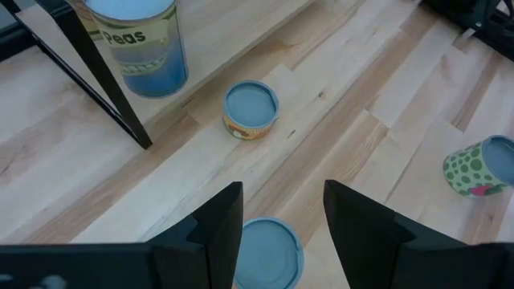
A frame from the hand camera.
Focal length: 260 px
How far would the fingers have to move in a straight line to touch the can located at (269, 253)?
133 millimetres

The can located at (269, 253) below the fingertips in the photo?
yes

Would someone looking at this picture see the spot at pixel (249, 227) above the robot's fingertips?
no

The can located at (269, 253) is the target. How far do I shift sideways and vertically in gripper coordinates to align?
left: 2 millimetres, down: 106 millimetres

